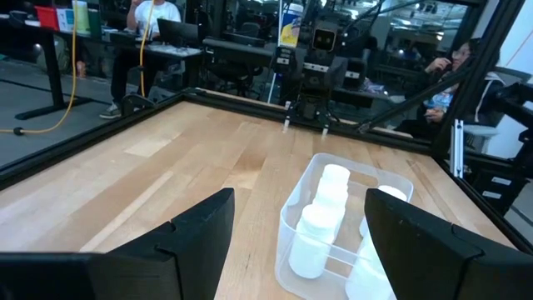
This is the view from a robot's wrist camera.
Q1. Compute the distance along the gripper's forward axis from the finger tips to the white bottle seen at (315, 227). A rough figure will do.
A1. 13 centimeters

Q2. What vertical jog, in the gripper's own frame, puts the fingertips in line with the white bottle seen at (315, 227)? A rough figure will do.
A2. 11 centimeters down

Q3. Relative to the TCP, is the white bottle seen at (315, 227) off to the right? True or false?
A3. true

